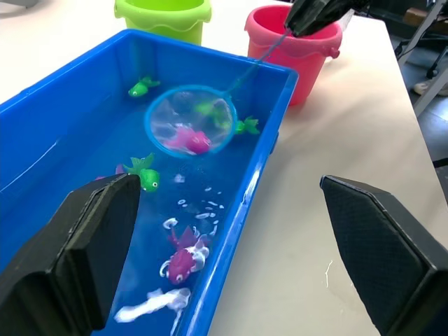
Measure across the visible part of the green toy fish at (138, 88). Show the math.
Physical size ≈ 3.0 cm
Edge pixels: (129, 95), (152, 80)
Size in the image = sqrt((152 - 129)^2 + (95 - 80)^2) = 27 px
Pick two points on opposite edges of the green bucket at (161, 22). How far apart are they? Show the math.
Physical size ≈ 8.4 cm
Edge pixels: (126, 22), (202, 22)
Size in the image = 202 - 126 = 76 px
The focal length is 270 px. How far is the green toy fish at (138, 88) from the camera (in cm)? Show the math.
Depth = focal length * physical size / size in the image = 270 * 3.0 / 27 = 30.0 cm
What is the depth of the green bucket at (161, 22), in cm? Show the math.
Depth = focal length * physical size / size in the image = 270 * 8.4 / 76 = 29.8 cm
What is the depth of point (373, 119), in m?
0.347
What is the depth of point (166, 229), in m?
0.198
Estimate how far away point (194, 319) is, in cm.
11.1
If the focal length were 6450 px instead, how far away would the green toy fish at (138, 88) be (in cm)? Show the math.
Depth = focal length * physical size / size in the image = 6450 * 3.0 / 27 = 716.7 cm
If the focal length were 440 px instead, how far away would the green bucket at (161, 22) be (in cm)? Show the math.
Depth = focal length * physical size / size in the image = 440 * 8.4 / 76 = 48.6 cm
